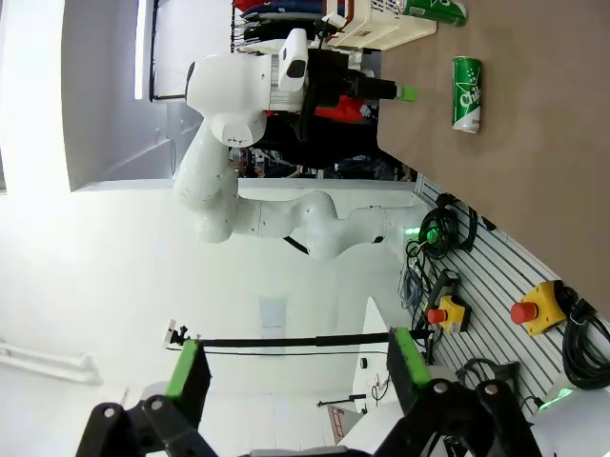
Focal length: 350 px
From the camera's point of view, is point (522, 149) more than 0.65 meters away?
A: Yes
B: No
B
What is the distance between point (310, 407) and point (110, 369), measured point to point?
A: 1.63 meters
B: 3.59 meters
A
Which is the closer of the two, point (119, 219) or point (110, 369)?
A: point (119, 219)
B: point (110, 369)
A
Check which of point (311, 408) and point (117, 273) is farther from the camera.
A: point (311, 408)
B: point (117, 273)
A
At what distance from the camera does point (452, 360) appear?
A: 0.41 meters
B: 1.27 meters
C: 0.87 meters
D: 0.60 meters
C
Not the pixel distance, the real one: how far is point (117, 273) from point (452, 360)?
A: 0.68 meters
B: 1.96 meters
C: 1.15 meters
B
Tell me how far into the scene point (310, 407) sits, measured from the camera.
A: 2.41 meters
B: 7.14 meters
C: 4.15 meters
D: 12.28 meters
A
